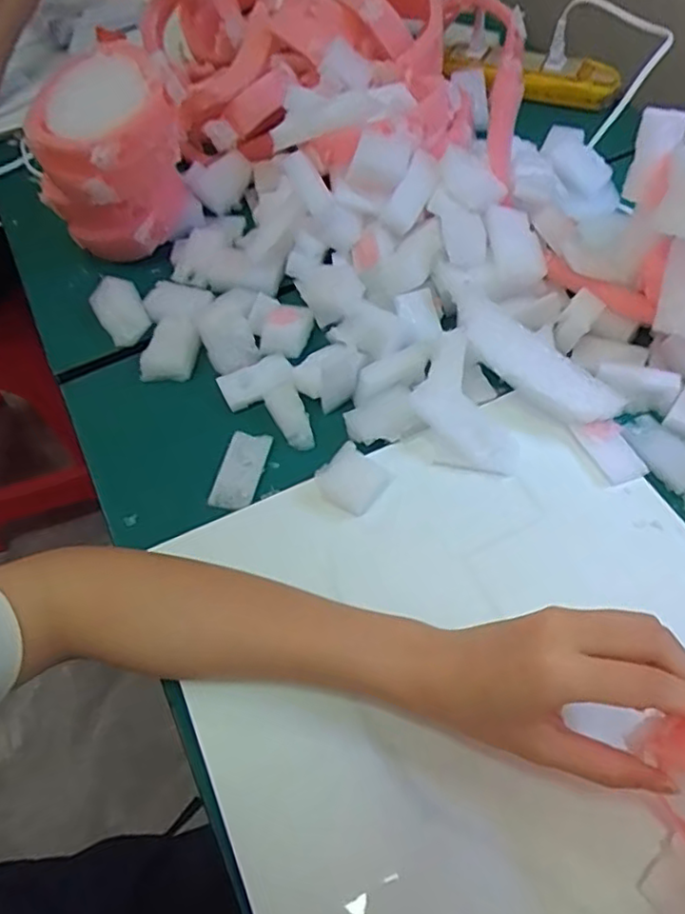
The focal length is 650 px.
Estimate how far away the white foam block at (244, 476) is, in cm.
43.1
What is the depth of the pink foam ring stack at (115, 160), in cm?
51.7
